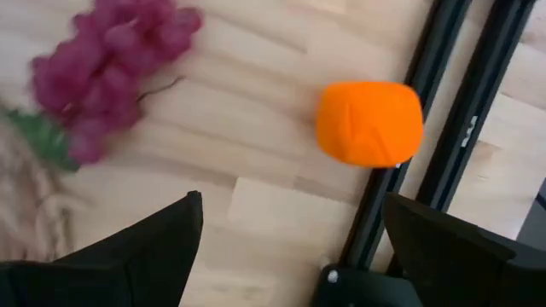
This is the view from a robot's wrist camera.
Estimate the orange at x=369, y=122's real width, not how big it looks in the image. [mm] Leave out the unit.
72
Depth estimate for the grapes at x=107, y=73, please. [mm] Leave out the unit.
159
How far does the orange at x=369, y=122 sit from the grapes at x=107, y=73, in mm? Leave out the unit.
161
